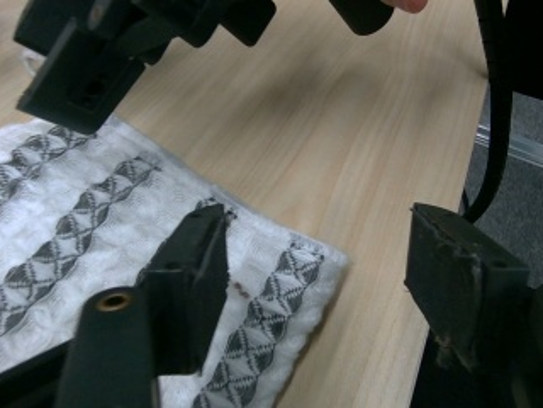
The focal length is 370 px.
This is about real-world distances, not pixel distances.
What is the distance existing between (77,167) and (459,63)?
20.6cm

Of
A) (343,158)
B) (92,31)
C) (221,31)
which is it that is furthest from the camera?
(221,31)

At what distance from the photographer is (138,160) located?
155 mm

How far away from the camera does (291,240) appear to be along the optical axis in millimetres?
138

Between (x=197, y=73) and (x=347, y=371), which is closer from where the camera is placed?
(x=347, y=371)

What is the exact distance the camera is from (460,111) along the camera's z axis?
18.5 centimetres

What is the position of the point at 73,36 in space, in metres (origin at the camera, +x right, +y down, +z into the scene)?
(-0.057, -0.049, 0.109)

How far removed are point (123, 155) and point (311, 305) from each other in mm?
98

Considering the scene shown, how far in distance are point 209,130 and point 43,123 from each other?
0.227 feet

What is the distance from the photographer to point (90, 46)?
113 millimetres

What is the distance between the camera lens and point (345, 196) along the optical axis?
0.15 metres

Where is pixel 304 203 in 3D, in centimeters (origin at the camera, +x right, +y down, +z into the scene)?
(1.4, 0.0, 14.9)

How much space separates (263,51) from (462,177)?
121 millimetres

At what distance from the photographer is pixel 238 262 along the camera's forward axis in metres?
0.13

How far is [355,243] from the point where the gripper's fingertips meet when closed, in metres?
0.03

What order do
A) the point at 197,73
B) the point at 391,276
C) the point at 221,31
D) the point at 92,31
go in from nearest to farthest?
the point at 92,31, the point at 391,276, the point at 197,73, the point at 221,31

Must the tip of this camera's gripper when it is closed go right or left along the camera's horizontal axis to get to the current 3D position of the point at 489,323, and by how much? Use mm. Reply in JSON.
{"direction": "right", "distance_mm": 25}

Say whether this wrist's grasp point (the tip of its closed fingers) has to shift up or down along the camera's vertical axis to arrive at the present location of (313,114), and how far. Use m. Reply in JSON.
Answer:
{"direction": "up", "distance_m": 0.051}

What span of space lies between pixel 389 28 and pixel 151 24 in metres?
0.17

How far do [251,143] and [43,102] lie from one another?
0.08 meters

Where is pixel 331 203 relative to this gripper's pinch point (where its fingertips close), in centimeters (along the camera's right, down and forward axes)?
(0.9, -0.8, 3.6)

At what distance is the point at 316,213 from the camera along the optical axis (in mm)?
147

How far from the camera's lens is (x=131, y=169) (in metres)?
0.15

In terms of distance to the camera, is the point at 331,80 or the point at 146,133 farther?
the point at 331,80

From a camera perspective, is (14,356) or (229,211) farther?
(229,211)

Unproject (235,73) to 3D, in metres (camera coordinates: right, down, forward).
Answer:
(-0.018, -0.067, 0.190)

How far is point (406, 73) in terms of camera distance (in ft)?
0.65
